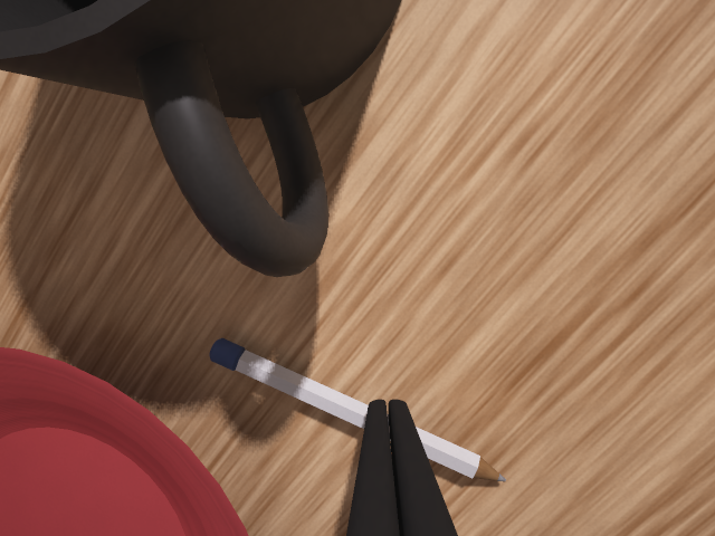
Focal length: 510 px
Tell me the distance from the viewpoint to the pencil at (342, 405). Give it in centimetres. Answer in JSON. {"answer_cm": 14.0}
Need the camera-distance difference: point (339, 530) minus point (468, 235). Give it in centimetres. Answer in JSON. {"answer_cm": 2.5}
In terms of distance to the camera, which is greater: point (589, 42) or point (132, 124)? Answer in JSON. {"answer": "point (132, 124)"}
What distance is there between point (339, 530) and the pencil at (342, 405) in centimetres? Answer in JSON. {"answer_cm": 4.6}
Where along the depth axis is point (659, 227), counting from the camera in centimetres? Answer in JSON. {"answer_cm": 12.2}
